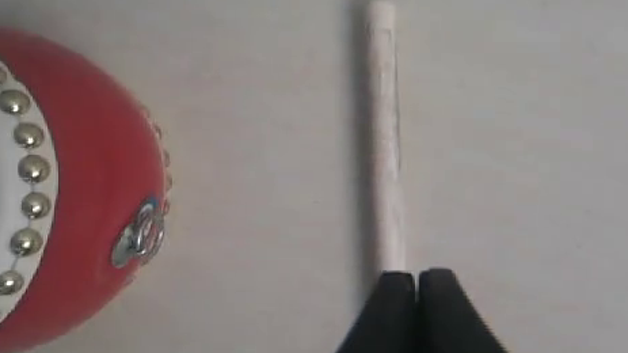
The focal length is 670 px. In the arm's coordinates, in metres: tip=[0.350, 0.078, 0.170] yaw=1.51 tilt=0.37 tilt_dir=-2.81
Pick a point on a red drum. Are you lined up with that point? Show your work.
Red drum: at (72, 181)
Spot straight below the gripper: (461, 200)
Offset right in the picture ≈ -0.135 m
Offset up in the picture ≈ 0.013 m
Picture right, in the arm's axes = (cos(yaw), sin(yaw)) = (cos(1.51), sin(1.51)) = (0.061, 0.998)
Picture up, in the arm's axes = (-sin(yaw), cos(yaw)) = (-0.998, 0.061)
Move = offset right · picture right + offset up · picture up = -0.135 · (0.061, 0.998) + 0.013 · (-0.998, 0.061) = (-0.021, -0.134) m
New position = tip + move = (0.350, 0.078) + (-0.021, -0.134) = (0.329, -0.056) m
Length of the move = √((-0.021)² + (-0.134)²) = 0.136 m
Lined up (within 0.02 m)? 0.136 ≥ 0.02, so no
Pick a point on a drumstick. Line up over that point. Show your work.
Drumstick: at (388, 202)
Spot straight below the gripper: (461, 200)
Offset right in the picture ≈ -0.035 m
Offset up in the picture ≈ -0.002 m
Picture right, in the arm's axes = (cos(yaw), sin(yaw)) = (cos(1.51), sin(1.51)) = (0.061, 0.998)
Picture up, in the arm's axes = (-sin(yaw), cos(yaw)) = (-0.998, 0.061)
Move = offset right · picture right + offset up · picture up = -0.035 · (0.061, 0.998) + (-0.002) · (-0.998, 0.061) = (0.000, -0.035) m
New position = tip + move = (0.350, 0.078) + (0.000, -0.035) = (0.350, 0.043) m
Length of the move = √(0.000² + (-0.035)²) = 0.035 m
Lined up before moving (within 0.02 m)? 0.035 ≥ 0.02, so no
